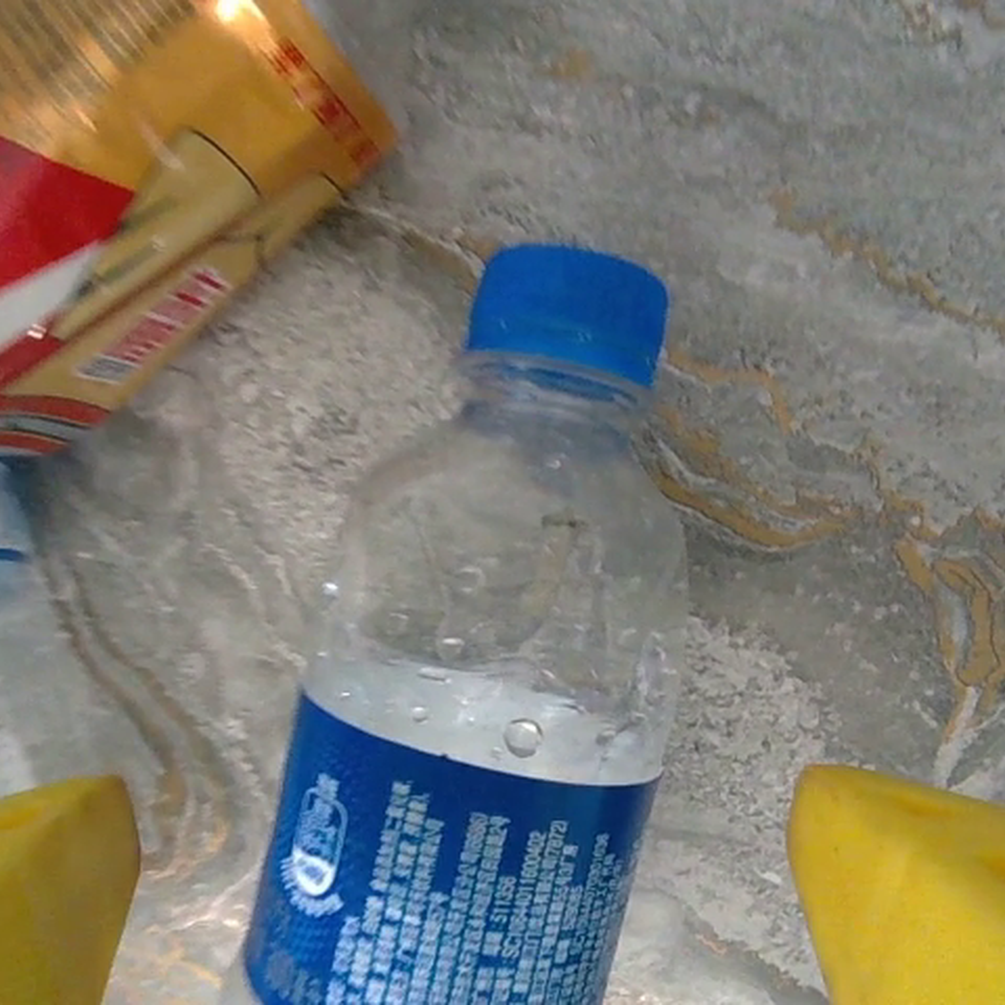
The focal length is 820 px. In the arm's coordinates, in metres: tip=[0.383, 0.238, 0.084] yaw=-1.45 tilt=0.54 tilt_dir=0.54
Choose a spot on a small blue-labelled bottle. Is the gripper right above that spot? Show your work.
Small blue-labelled bottle: at (482, 754)
Where the gripper would land: (477, 794)
Gap right in the image ≈ 0.001 m
Gap up in the image ≈ 0.005 m
Image right, in the arm's axes = (cos(yaw), sin(yaw)) = (cos(-1.45), sin(-1.45)) = (0.121, -0.993)
Image up, in the arm's axes = (-sin(yaw), cos(yaw)) = (0.993, 0.121)
Move = gap right × image right + gap up × image up = 0.001 × (0.121, -0.993) + 0.005 × (0.993, 0.121) = (0.005, 0.000) m
Goal = tip + move = (0.383, 0.238) + (0.005, 0.000) = (0.388, 0.238) m
Distance to move = √(0.005² + 0.000²) = 0.005 m
Lined up (within 0.02 m)? 0.005 < 0.02, so yes
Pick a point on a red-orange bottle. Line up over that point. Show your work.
Red-orange bottle: at (13, 233)
Where the gripper would land: (477, 794)
Gap right in the image ≈ -0.065 m
Gap up in the image ≈ 0.076 m
Image right, in the arm's axes = (cos(yaw), sin(yaw)) = (cos(-1.45), sin(-1.45)) = (0.121, -0.993)
Image up, in the arm's axes = (-sin(yaw), cos(yaw)) = (0.993, 0.121)
Move = gap right × image right + gap up × image up = -0.065 × (0.121, -0.993) + 0.076 × (0.993, 0.121) = (0.068, 0.074) m
Goal = tip + move = (0.383, 0.238) + (0.068, 0.074) = (0.451, 0.312) m
Distance to move = √(0.068² + 0.074²) = 0.100 m
Lined up to begin with (within 0.02 m)? 0.100 ≥ 0.02, so no
